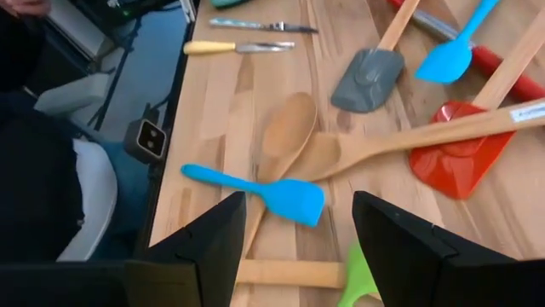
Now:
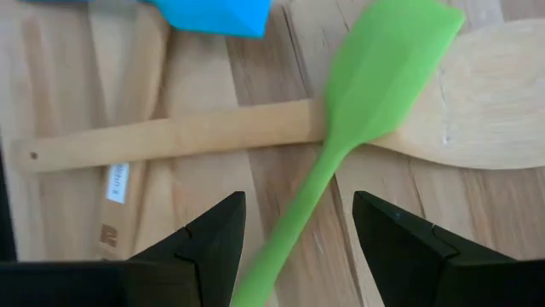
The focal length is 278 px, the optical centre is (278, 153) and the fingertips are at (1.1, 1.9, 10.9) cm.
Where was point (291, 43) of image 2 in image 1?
[331, 227]
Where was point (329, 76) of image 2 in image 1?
[349, 252]
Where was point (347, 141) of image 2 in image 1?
[357, 292]
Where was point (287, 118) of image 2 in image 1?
[324, 271]
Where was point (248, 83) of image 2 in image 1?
[304, 246]
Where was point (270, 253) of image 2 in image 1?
out of view
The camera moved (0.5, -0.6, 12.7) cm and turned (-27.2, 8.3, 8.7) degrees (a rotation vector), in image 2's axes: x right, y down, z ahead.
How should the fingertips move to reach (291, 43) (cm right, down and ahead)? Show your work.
Same point in image 1: (331, 227)
Lens distortion: small
Corrected for the turn = (331, 227) rotated by (27.2, -8.3, -8.7) degrees = (290, 87)
Disparity in y = 87 - 43 = 44 px
Pixels from centre = 87 - 153 = -66 px
Depth = (focal length * move down - pixels from centre * move ahead) / disparity = (278 * (-0.6) - (-66) * 12.7) / 44 = (-166.8 - (-838.2)) / 44 = 671.4 / 44 = 15.3 cm
Right of the camera = (x - centre x) * depth / focal length = (291 - 278) * 15.3 / 278 = 0.7 cm
Down from the camera = (y - centre y) * depth / focal length = (43 - 153) * 15.3 / 278 = -6.1 cm
From the fingertips = (right, down, depth) - fingertips = (0.7, -6.1, 15.3) - (1.1, 1.9, 10.9) = (-0.4, -8.0, 4.4) cm
Between the fingers? no
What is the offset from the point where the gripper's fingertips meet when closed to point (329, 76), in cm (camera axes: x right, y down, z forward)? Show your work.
Same point in image 1: (349, 252)
Lens distortion: small, but there's too little parallax to triangulate reliably
Estimated depth ≈ 13.2 cm
Right of the camera = (x - centre x) * depth / focal length = (329 - 278) * 13.2 / 278 = 2.4 cm
Down from the camera = (y - centre y) * depth / focal length = (76 - 153) * 13.2 / 278 = -3.7 cm
From the fingertips = (right, down, depth) - fingertips = (2.4, -3.7, 13.2) - (1.1, 1.9, 10.9) = (1.3, -5.6, 2.3) cm
Between the fingers? no
